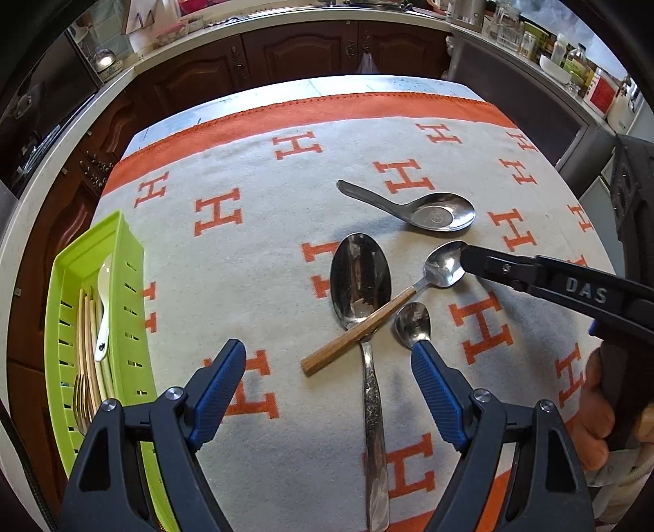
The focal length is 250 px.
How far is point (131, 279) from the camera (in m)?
0.159
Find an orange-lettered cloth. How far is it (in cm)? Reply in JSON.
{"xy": [254, 262], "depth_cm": 18.1}
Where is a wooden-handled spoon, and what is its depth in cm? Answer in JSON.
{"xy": [443, 266], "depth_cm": 16.6}
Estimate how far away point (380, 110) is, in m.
0.268
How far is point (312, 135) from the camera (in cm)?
24.4
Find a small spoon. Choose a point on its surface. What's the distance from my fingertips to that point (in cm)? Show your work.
Where the fingertips would meet: pixel (324, 342), depth ≈ 13.1 cm
Small spoon: pixel (413, 323), depth ≈ 14.9 cm
Ahead = object depth − fingertip depth = 14.9 − 13.1 = 1.8 cm
Right of the fingertips ≈ 5.5 cm
Down from the fingertips ≈ -0.6 cm
Straight-line distance = √(ahead² + right² + down²) = √(1.8² + 5.5² + (-0.6)²) = 5.8 cm
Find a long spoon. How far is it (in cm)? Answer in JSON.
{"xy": [362, 282], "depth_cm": 15.2}
